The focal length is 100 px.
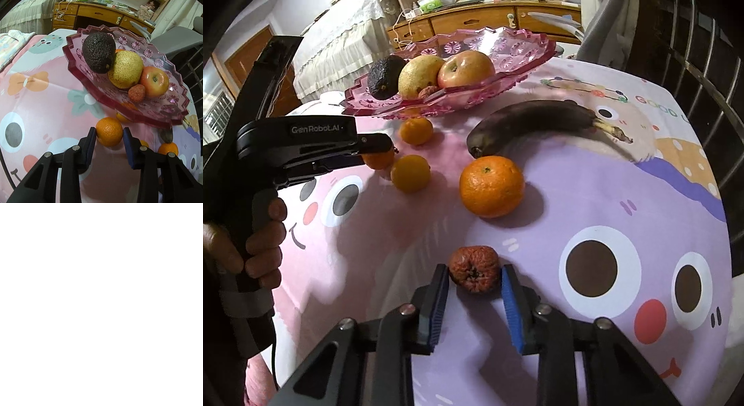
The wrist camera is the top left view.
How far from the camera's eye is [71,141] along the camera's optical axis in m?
0.126

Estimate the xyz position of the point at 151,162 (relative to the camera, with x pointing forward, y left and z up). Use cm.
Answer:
(5.4, -3.7, -4.5)

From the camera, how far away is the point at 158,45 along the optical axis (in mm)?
520

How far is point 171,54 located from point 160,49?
0.453ft

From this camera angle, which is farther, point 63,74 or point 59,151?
point 63,74

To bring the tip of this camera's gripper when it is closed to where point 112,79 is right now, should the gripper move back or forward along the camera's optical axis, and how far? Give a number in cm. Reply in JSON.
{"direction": "forward", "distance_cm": 2.8}

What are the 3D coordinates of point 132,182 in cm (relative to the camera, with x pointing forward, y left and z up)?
(11.1, -4.8, -13.3)

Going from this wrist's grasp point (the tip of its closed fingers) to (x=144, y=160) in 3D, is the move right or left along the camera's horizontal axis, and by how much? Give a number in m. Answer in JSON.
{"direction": "right", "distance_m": 0.024}

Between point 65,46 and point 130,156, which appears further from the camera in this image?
point 65,46

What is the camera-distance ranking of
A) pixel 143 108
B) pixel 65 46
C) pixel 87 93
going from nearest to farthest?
pixel 65 46, pixel 143 108, pixel 87 93

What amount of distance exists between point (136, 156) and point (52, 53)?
0.869 ft

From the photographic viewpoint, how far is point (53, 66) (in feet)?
0.593

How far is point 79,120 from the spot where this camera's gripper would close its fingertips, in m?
0.048

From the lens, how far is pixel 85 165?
62 mm

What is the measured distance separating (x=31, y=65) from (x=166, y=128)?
0.277m

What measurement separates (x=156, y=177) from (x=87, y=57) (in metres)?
0.157

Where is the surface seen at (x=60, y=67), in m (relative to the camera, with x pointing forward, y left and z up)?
(0.184, 0.088, 0.073)

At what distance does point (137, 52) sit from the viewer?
243 mm

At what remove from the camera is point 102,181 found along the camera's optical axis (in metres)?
0.106

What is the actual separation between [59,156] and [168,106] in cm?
19.4

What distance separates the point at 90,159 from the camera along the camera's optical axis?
77mm

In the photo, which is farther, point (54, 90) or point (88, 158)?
point (54, 90)

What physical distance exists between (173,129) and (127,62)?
19.8 centimetres

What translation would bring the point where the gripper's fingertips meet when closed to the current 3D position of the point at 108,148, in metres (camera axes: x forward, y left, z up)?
(0.006, -0.002, -0.031)

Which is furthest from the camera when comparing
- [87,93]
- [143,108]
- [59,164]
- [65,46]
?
[87,93]

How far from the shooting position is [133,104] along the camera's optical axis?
0.140m

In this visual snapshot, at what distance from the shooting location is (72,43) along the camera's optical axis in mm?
129
